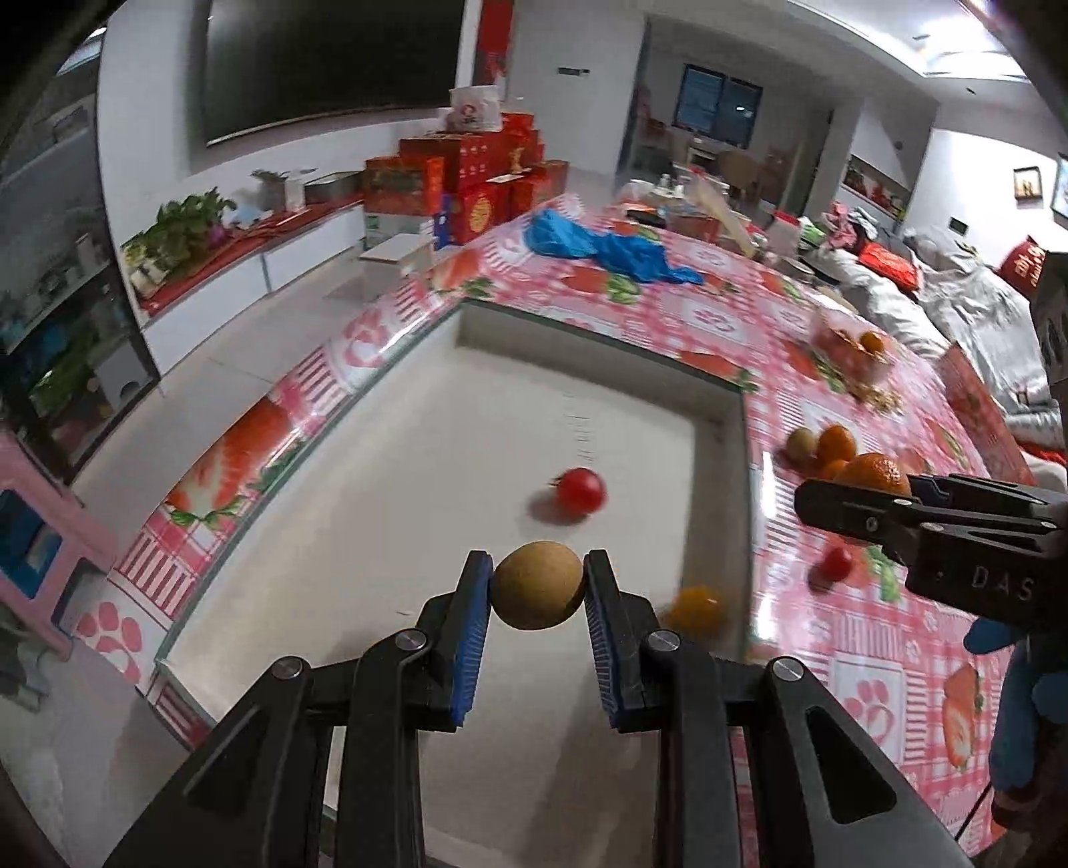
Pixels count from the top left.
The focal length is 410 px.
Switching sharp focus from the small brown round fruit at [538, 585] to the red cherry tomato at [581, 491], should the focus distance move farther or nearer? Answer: Farther
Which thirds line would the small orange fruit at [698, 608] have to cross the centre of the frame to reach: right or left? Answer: Left
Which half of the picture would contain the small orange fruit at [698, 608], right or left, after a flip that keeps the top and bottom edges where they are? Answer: Left
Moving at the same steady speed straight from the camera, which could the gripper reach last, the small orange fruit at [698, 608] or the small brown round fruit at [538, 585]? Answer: The small orange fruit
